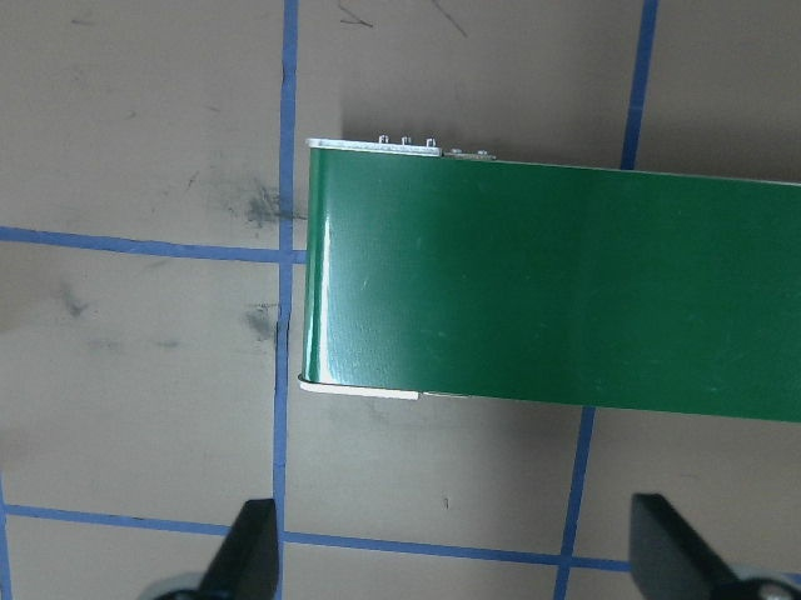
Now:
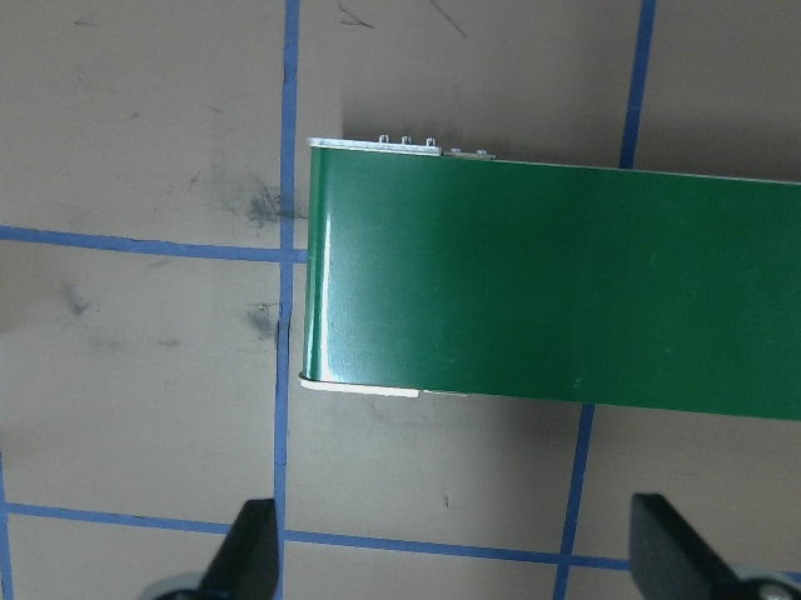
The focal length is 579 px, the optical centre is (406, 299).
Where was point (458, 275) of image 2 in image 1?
[458, 277]
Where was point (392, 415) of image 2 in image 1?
[391, 416]
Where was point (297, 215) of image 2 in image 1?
[296, 216]
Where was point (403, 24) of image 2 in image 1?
[403, 23]
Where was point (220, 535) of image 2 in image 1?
[219, 536]
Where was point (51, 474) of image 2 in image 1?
[50, 475]
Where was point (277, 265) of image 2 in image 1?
[276, 266]
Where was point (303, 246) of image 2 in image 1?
[302, 247]
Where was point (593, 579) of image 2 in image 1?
[593, 580]
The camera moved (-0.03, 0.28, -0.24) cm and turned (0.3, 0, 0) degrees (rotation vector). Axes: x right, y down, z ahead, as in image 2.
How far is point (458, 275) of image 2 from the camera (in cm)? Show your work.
Same point in image 1: (458, 277)
Lens distortion: small
With the camera's turn undone = (458, 277) rotated by (-0.3, 0, 0) degrees = (458, 280)
Parallax in y = 280 - 275 = 5 px, too small to triangulate
Estimated depth ≈ 36.3 cm
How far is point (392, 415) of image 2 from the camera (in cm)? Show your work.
Same point in image 1: (391, 416)
Lens distortion: small
With the camera's turn undone = (391, 416) rotated by (-0.3, 0, 0) degrees = (391, 419)
Parallax in y = 419 - 415 = 4 px, too small to triangulate
Estimated depth ≈ 46.1 cm
